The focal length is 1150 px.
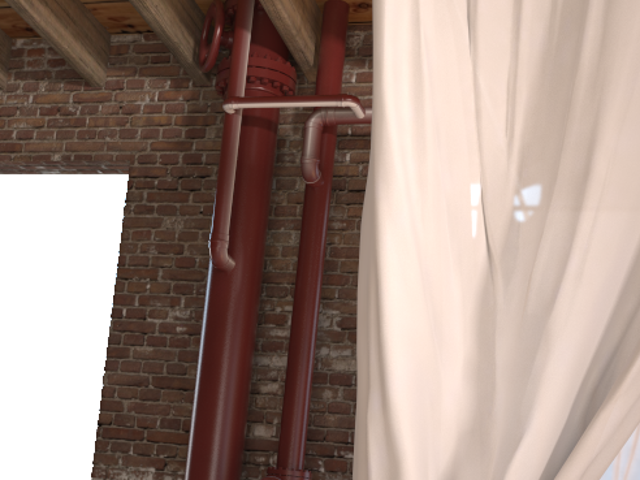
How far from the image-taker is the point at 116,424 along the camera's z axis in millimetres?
5508

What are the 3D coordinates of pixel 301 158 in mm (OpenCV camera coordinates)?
(-89, -361, 5194)

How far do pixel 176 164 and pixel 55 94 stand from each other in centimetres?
84

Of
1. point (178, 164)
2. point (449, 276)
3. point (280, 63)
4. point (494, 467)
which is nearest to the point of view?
point (494, 467)

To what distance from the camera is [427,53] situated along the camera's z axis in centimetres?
172

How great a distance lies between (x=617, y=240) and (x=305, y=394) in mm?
3573

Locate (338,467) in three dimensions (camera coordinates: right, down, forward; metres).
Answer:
(0.09, 1.04, 5.17)

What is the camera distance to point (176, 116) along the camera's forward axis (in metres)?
5.86

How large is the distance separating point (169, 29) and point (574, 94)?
393 cm

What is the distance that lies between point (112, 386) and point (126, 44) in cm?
179

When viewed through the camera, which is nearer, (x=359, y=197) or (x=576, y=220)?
(x=576, y=220)

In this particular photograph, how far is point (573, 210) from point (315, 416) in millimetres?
3771

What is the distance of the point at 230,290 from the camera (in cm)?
520

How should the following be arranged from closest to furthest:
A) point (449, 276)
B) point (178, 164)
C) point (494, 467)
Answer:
point (494, 467), point (449, 276), point (178, 164)

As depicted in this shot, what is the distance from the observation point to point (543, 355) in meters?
1.55

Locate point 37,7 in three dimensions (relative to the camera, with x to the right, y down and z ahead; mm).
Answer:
(-1307, -1063, 5346)

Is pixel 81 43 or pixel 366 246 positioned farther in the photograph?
pixel 81 43

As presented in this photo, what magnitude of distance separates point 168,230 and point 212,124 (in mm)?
575

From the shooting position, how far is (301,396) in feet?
16.6

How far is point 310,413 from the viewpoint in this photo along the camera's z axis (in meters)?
5.27

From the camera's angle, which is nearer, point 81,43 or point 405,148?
point 405,148

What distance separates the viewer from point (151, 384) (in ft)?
18.1

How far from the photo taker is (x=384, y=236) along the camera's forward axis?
1.63 m
